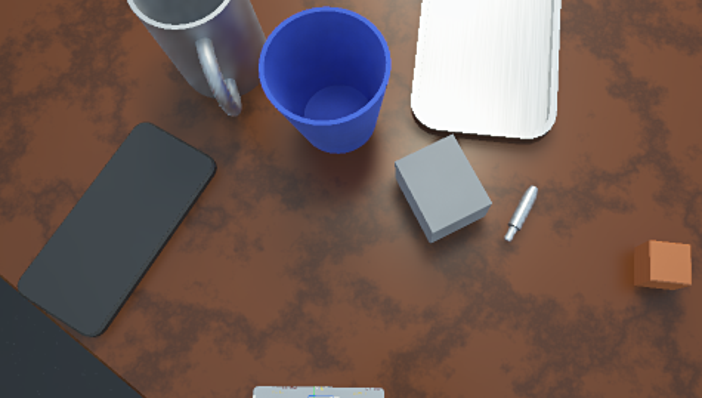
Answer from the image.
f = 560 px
Q1. What's the distance to the block @ <442, 188> from the camera position (mm)?
A1. 366 millimeters

Q2. 200 millimeters: is the plug @ <520, 212> farther than that from the camera? Yes or no?
A2. yes

Q3. Give me the range from the camera to the cup @ <327, 76>. [mm]
A3. 417 millimeters

Q4. How far does the tray @ <488, 42> lie from the point of view of this shot (mm)?
A4. 428 millimeters

Q5. What's the z-distance of the phone @ <117, 230> from the camera (mm)?
A5. 406 millimeters

Q6. If you measured from the camera, would the spot at <690, 309> or the spot at <3, 102> be closer?
A6. the spot at <690, 309>

Q7. Kindly provide the distance between the spot at <500, 176> and the spot at <690, 309>. [mm]
A7. 159 millimeters

